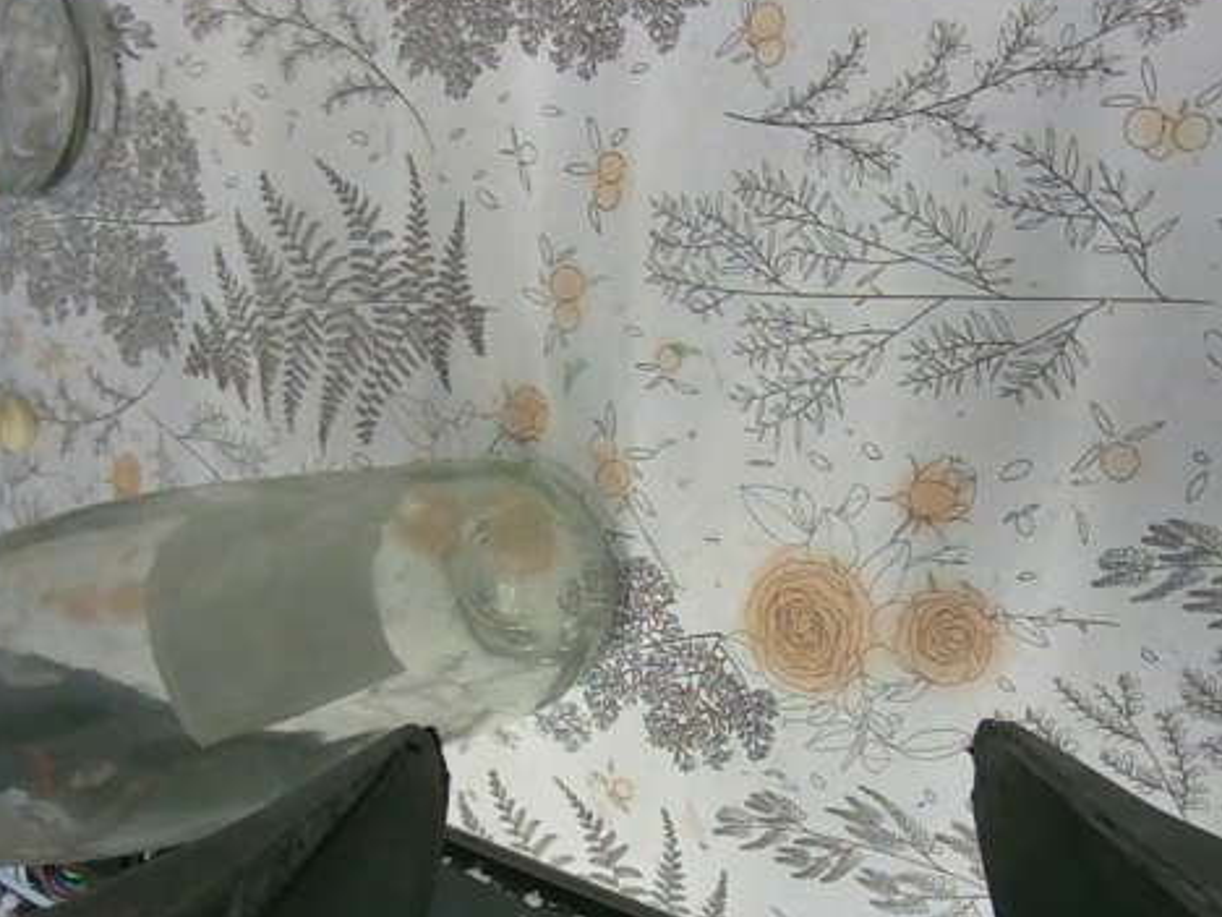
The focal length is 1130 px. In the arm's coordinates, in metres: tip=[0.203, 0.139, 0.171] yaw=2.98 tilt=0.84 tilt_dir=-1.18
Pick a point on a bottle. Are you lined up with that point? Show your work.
Bottle: pixel (82, 691)
Spot straight below the gripper: (1044, 563)
Error right in the picture ~ -0.139 m
Error up in the picture ~ -0.011 m
Picture right, in the arm's axes = (cos(yaw), sin(yaw)) = (cos(2.98), sin(2.98)) = (-0.987, 0.161)
Picture up, in the arm's axes = (-sin(yaw), cos(yaw)) = (-0.161, -0.987)
Move = error right * picture right + error up * picture up = -0.139 * (-0.987, 0.161) + (-0.011) * (-0.161, -0.987) = (0.139, -0.012) m
New position = tip + move = (0.203, 0.139) + (0.139, -0.012) = (0.342, 0.127) m
Distance to move = sqrt(0.139**2 + (-0.012)**2) = 0.140 m
Lined up (within 0.02 m)? 0.140 >= 0.02, so no
